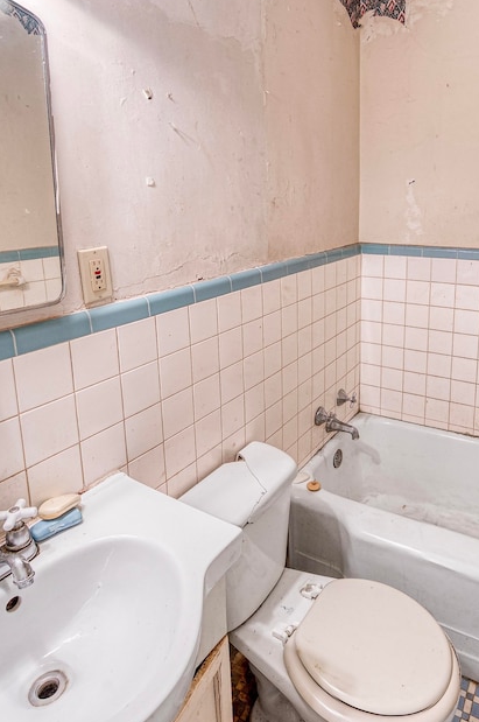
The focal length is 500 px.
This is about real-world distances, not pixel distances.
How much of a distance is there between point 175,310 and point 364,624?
0.93 metres

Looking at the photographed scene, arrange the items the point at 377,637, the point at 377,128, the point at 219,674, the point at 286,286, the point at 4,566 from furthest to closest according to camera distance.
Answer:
the point at 377,128 > the point at 286,286 > the point at 377,637 > the point at 219,674 > the point at 4,566

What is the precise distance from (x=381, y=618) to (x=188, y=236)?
1108mm

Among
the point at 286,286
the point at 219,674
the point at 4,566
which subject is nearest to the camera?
the point at 4,566

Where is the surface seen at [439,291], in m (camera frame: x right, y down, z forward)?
(0.87, -0.31, 2.08)

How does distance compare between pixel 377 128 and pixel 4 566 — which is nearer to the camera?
pixel 4 566

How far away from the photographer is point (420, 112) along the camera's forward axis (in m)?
1.92

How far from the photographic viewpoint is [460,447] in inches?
83.7

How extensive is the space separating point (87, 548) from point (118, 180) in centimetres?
74

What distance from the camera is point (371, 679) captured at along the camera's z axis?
119cm

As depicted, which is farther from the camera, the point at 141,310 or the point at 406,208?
the point at 406,208

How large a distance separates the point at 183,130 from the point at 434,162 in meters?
1.22

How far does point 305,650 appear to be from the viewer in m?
1.27

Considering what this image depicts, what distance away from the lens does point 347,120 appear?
1.96 m

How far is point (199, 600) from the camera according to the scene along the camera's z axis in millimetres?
851

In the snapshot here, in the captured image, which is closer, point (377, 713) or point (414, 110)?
point (377, 713)

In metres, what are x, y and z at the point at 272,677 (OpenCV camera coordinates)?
(0.09, 0.78, 1.32)

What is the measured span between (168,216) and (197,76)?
368 mm

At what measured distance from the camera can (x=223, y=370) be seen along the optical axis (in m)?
1.45

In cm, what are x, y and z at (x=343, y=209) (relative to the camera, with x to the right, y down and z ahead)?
(44, -64, 202)

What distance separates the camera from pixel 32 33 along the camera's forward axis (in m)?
0.88

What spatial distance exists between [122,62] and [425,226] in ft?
4.74

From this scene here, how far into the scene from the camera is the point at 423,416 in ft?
7.40
